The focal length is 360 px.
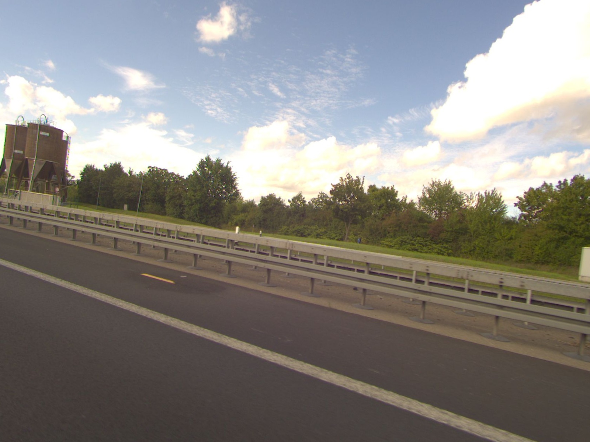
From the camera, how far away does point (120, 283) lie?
721 cm

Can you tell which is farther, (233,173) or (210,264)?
(233,173)

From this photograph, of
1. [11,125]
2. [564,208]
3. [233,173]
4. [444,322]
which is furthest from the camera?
[11,125]

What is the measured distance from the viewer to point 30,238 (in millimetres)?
13031

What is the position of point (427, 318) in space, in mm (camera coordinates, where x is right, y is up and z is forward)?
(2808, -1994, 7646)

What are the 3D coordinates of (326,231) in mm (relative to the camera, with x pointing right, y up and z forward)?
(5884, -1859, 67782)

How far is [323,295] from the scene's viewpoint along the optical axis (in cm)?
917

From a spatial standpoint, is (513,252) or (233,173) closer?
(513,252)

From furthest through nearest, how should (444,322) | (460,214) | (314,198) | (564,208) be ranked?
(314,198), (460,214), (564,208), (444,322)

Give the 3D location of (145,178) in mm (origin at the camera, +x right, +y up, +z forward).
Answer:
(-31439, 8520, 76812)

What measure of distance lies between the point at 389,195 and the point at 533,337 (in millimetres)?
57073

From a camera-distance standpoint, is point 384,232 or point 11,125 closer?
point 384,232

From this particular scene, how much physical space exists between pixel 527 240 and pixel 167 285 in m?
47.1

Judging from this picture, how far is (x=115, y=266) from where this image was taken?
9.31 meters

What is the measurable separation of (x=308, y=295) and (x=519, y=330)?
4.79 metres

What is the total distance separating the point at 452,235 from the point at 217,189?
122 feet

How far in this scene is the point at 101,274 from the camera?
798 centimetres

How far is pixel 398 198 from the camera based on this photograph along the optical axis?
64.5 meters

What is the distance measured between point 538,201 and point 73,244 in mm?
49992

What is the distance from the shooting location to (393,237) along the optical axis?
5798 cm

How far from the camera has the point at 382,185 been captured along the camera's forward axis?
64.7 metres

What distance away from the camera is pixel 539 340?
7.27 metres

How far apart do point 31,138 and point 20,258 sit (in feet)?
273
